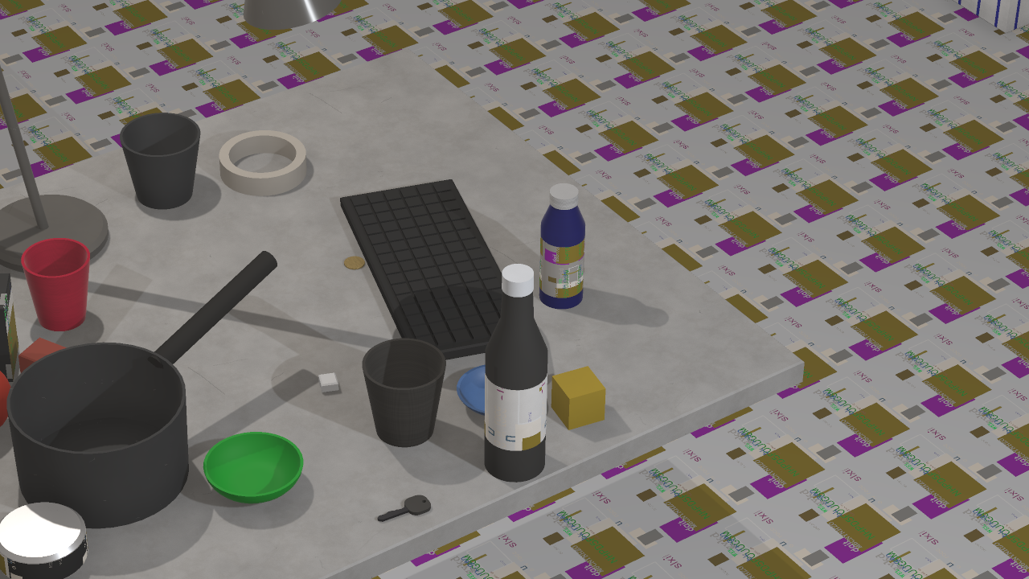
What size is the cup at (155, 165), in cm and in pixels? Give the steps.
True span ≈ 10.8 cm
Opposite edges: (151, 207), (162, 113)
Span in the image = sqrt((162 - 151)^2 + (207 - 113)^2) = 95 px
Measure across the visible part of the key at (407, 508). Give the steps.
True span ≈ 5.4 cm
Opposite edges: (377, 518), (429, 501)
Span in the image = sqrt((429 - 377)^2 + (518 - 501)^2) = 55 px
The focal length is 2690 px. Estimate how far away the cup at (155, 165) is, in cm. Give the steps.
Depth = focal length * true span / span in the image = 2690 * 10.8 / 95 = 305.8 cm
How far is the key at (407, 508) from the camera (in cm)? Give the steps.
Depth = focal length * true span / span in the image = 2690 * 5.4 / 55 = 264.1 cm
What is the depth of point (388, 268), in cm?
288.1
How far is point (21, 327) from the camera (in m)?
2.817
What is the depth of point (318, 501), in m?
2.602
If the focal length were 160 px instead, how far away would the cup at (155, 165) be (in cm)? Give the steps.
Depth = focal length * true span / span in the image = 160 * 10.8 / 95 = 18.2 cm
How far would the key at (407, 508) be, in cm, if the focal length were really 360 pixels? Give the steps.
Depth = focal length * true span / span in the image = 360 * 5.4 / 55 = 35.3 cm
